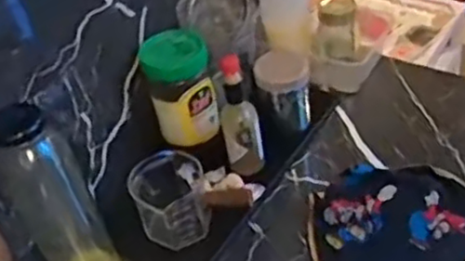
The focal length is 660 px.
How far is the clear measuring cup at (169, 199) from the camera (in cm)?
63.5
